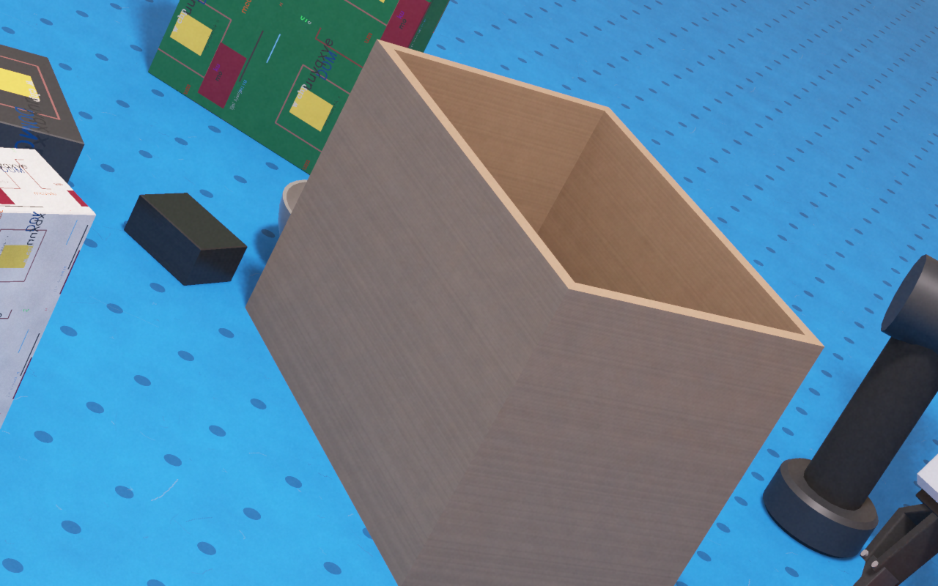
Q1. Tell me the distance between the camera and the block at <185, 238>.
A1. 1.42 m

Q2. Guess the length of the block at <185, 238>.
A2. 0.09 m

